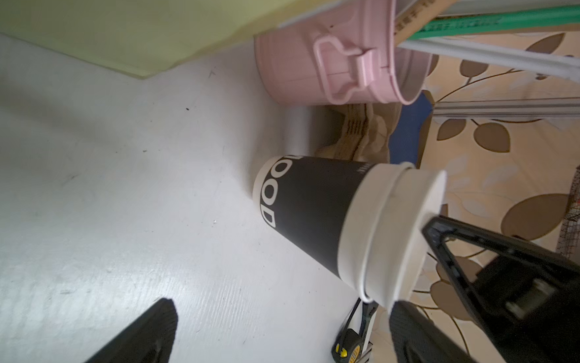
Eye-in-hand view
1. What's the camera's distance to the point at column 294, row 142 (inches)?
9.9in
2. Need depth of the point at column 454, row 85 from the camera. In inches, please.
24.6in
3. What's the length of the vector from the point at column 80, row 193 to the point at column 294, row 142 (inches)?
7.3in
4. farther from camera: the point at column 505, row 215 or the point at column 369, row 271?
the point at column 505, row 215
